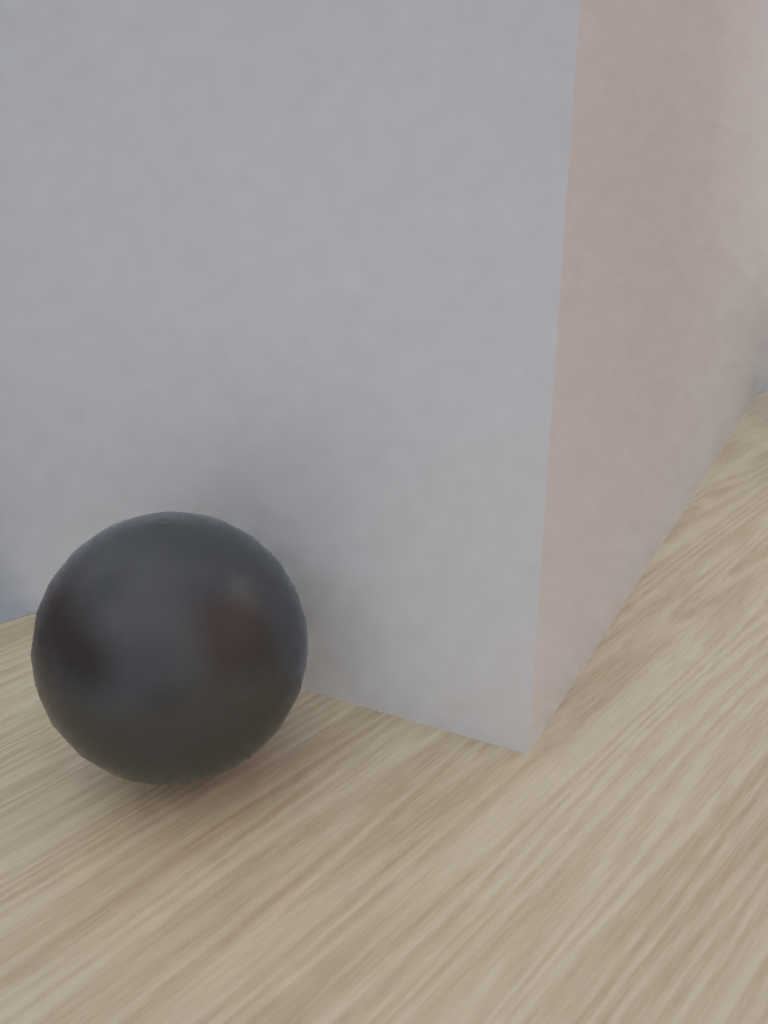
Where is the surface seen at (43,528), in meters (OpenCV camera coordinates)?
(-0.092, 0.004, 0.275)

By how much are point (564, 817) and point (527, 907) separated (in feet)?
0.089

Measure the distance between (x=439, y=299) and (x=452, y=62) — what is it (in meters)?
0.043

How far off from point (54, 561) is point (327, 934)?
0.142 meters

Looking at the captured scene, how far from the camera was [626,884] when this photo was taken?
0.621 feet

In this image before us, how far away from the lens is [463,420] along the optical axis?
206 millimetres

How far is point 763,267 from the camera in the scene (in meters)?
0.445

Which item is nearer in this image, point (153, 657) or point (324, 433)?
point (153, 657)

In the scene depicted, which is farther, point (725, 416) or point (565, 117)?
point (725, 416)

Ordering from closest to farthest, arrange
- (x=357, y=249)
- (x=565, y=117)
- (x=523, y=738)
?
(x=565, y=117)
(x=357, y=249)
(x=523, y=738)

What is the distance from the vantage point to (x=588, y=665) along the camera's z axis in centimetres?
26.3

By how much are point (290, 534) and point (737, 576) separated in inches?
6.00

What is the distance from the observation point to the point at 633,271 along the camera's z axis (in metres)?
0.236

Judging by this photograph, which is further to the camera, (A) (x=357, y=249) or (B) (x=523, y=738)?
(B) (x=523, y=738)

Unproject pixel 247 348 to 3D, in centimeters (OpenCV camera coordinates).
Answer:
(-3.0, -3.6, 22.5)

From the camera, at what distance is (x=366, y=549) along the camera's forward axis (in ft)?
0.748

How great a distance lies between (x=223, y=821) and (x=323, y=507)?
7.1 centimetres

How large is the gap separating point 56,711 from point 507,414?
0.105m

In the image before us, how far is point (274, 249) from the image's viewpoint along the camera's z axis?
0.699 ft

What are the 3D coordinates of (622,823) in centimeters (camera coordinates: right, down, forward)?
(4.8, 6.3, 20.5)

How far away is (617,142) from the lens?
0.205 m

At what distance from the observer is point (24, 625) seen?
0.924ft

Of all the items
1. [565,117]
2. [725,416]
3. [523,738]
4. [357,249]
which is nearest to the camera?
[565,117]
